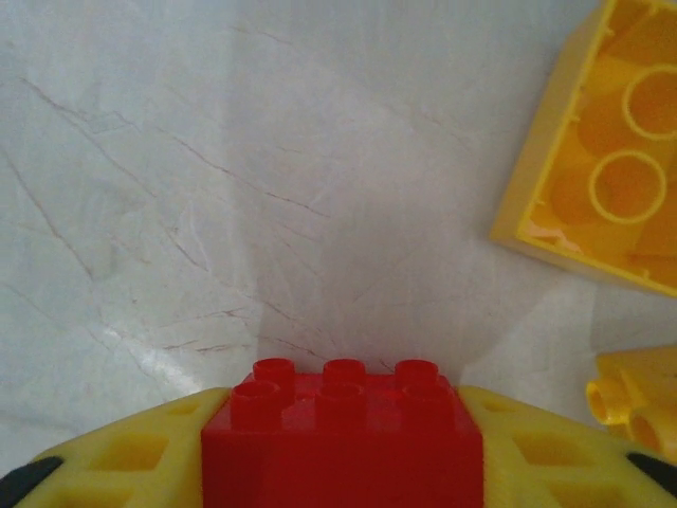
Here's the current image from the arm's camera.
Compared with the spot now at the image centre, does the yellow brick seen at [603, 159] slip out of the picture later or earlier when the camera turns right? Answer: Later.
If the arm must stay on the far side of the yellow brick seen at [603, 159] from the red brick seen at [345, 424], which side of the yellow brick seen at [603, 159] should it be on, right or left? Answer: Right.
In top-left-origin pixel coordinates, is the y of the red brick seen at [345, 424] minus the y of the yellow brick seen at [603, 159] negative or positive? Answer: Positive.
